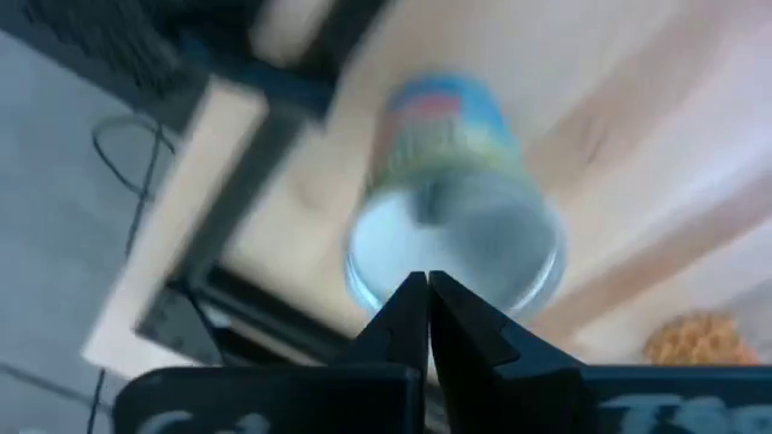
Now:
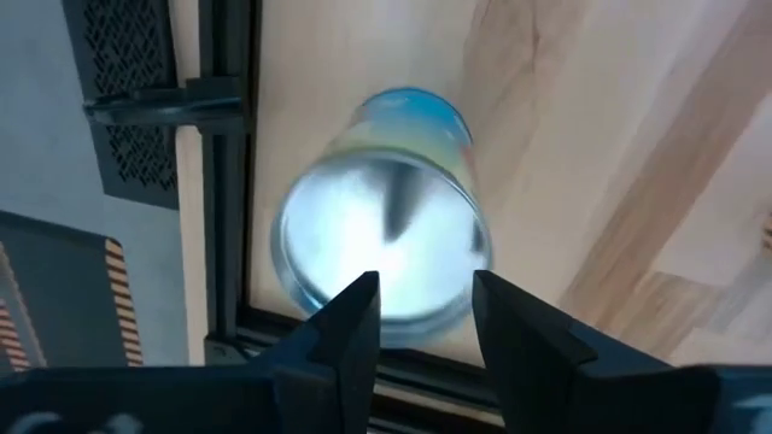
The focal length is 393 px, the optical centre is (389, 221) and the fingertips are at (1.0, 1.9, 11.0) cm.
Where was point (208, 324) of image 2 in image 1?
[168, 271]
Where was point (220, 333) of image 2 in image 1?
[184, 284]
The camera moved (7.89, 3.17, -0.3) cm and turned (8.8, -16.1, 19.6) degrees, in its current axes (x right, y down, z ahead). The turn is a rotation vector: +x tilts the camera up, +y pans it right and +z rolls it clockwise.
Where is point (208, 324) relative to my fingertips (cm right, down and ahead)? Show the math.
Match in image 1: (168, 271)
Lens distortion: small
Corrected for the turn = (168, 271) rotated by (-8.8, 16.1, -19.6) degrees = (325, 375)
Disparity in x = 325 - 208 = 117 px
Pixels from centre = 325 - 389 = -64 px
Depth = (focal length * move right - pixels from centre * move ahead) / disparity = (393 * 7.89 - (-64) * (-0.3)) / 117 = (3100.77 - 19.2) / 117 = 3081.57 / 117 = 26.3 cm
Right of the camera: about -12.3 cm
Down from the camera: about 7.0 cm
From the fingertips = (right, down, depth) - fingertips = (-12.3, 7.0, 26.3) - (1.0, 1.9, 11.0) = (-13.3, 5.1, 15.3) cm
Between the fingers? no
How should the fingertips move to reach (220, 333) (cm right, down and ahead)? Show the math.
Match in image 1: (184, 284)
Lens distortion: small
Corrected for the turn = (184, 284) rotated by (-8.8, 16.1, -19.6) degrees = (342, 384)
Disparity in x = 342 - 220 = 122 px
Pixels from centre = 342 - 389 = -47 px
Depth = (focal length * move right - pixels from centre * move ahead) / disparity = (393 * 7.89 - (-47) * (-0.3)) / 122 = (3100.77 - 14.1) / 122 = 3086.67 / 122 = 25.3 cm
Right of the camera: about -11.0 cm
Down from the camera: about 7.3 cm
From the fingertips = (right, down, depth) - fingertips = (-11.0, 7.3, 25.3) - (1.0, 1.9, 11.0) = (-12.0, 5.4, 14.3) cm
Between the fingers? no
